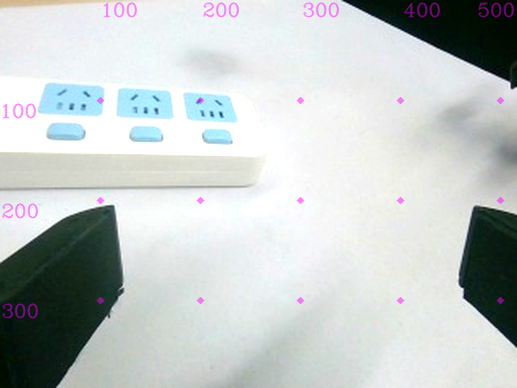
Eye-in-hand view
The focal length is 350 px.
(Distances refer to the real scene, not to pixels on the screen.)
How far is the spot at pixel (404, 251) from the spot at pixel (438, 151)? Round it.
14 centimeters or so.

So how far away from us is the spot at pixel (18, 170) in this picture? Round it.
It's roughly 18 centimeters from the lens.

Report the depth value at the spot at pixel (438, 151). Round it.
I'd say 33 centimeters.

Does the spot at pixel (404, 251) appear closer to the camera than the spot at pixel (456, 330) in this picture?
no

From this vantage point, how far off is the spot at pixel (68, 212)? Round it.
That's 19 centimeters.

